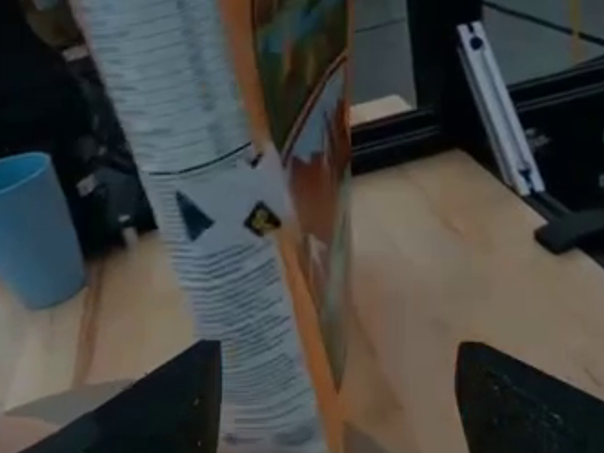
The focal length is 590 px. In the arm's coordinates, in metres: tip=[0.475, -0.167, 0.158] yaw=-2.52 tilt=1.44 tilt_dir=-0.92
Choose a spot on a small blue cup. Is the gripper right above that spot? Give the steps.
Small blue cup: at (22, 231)
Spot straight below the gripper: below the image
Offset right in the image ≈ -0.225 m
Offset up in the image ≈ 0.298 m
Image right, in the arm's axes = (cos(yaw), sin(yaw)) = (cos(-2.52), sin(-2.52)) = (-0.813, -0.582)
Image up, in the arm's axes = (-sin(yaw), cos(yaw)) = (0.582, -0.813)
Move = offset right · image right + offset up · image up = -0.225 · (-0.813, -0.582) + 0.298 · (0.582, -0.813) = (0.356, -0.111) m
Target = tip + move = (0.475, -0.167) + (0.356, -0.111) = (0.831, -0.278) m
Distance to move = √(0.356² + (-0.111)²) = 0.373 m
Lined up (within 0.02 m)? 0.373 ≥ 0.02, so no
